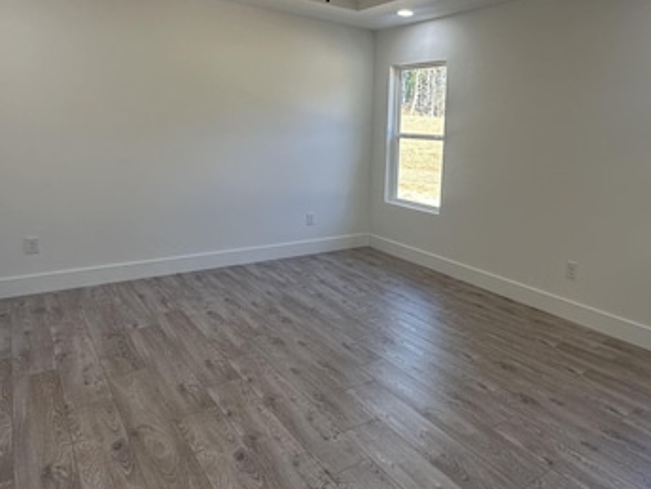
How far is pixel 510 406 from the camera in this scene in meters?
2.52

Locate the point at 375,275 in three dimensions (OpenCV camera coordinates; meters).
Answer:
(0.52, 0.28, 4.68)

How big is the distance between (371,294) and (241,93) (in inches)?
88.3

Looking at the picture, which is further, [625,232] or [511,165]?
[511,165]

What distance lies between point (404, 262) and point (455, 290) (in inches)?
38.8

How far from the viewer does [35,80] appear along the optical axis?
4036 millimetres

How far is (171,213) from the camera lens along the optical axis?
4738mm

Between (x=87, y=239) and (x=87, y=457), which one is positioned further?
(x=87, y=239)

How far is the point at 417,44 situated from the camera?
470 centimetres

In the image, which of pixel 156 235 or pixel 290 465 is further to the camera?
pixel 156 235

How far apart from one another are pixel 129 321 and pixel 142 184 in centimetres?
133

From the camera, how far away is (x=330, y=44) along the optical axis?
5014mm

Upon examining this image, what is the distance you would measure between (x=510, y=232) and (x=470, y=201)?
1.69 ft

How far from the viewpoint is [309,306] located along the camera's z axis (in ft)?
13.0

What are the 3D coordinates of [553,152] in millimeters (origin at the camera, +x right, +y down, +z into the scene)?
(1768, -709, 3477)

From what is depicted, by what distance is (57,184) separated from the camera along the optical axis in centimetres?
429

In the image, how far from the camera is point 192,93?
14.9 ft

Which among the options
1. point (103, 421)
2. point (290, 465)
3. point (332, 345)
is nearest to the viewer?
point (290, 465)

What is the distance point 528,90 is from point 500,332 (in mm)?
1909

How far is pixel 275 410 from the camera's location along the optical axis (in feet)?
8.58

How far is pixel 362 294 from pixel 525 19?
2608mm

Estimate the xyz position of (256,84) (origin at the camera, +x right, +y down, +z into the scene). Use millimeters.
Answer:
(-607, -1546, 4764)

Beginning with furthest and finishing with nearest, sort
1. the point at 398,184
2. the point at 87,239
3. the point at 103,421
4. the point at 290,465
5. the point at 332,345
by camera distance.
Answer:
the point at 398,184
the point at 87,239
the point at 332,345
the point at 103,421
the point at 290,465
